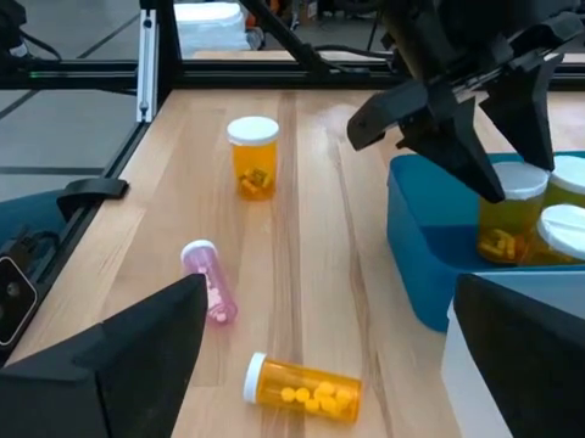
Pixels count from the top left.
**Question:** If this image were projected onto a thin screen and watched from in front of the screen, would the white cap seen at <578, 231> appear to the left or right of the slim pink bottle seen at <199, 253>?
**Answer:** Right

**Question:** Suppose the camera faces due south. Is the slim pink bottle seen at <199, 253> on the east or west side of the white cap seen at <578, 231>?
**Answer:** East

